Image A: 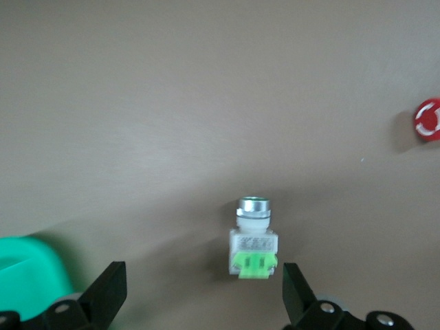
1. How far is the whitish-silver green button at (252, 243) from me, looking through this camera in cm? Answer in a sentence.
From the lens, the whitish-silver green button at (252, 243) is about 20.7 cm away.
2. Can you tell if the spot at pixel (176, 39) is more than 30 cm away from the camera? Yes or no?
No.
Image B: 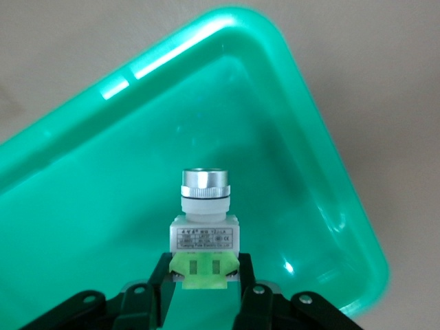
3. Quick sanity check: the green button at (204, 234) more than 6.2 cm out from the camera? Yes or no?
Yes.
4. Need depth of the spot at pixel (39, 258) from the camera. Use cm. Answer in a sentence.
The distance between the lens and the spot at pixel (39, 258) is 22.3 cm.
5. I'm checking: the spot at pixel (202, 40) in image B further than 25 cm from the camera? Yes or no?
No.
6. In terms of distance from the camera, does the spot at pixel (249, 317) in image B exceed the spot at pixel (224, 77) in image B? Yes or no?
No.
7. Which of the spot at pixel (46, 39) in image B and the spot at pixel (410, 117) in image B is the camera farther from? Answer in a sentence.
In terms of distance to the camera, between the spot at pixel (46, 39) in image B and the spot at pixel (410, 117) in image B the larger belongs to the spot at pixel (410, 117) in image B.
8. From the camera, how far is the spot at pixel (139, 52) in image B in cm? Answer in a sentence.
Judging by eye, the spot at pixel (139, 52) in image B is 17.8 cm from the camera.
